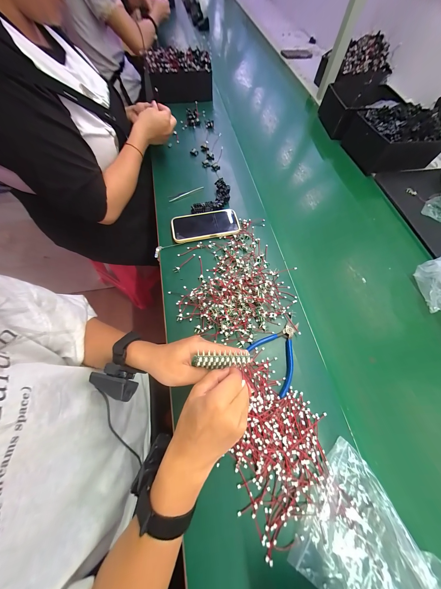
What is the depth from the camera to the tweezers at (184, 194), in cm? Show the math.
Opposite edges: (169, 201), (203, 186)
Actual size across the view ≈ 10.6 cm
Apparent size = √((203 - 169)² + (201 - 186)²) = 37 px
Focal length ≈ 200 px
Distance = focal length × actual size / apparent size = 200 × 10.6 / 37 = 57.3 cm
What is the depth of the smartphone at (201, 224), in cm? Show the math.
Opposite edges: (171, 232), (238, 220)
Actual size across the view ≈ 17.4 cm
Apparent size = √((238 - 171)² + (232 - 220)²) = 68 px
Distance = focal length × actual size / apparent size = 200 × 17.4 / 68 = 51.2 cm
